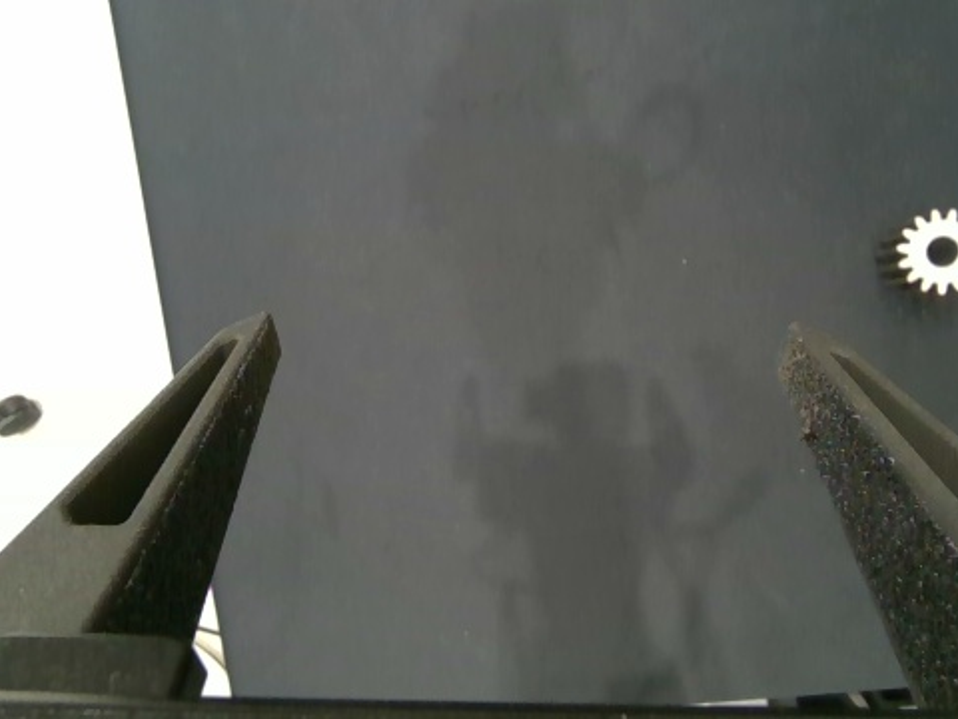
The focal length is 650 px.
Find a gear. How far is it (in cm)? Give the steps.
Position in the image: (943, 250)
Endpoints: (943, 218), (943, 294)
Span in pixels = 294 - 218 = 76 px
Physical span: about 3.8 cm
Distance = focal length * physical span / span in pixels = 650 * 3.8 / 76 = 32.5 cm
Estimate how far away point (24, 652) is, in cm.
6.3
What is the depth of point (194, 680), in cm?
6.7
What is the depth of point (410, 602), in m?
0.392
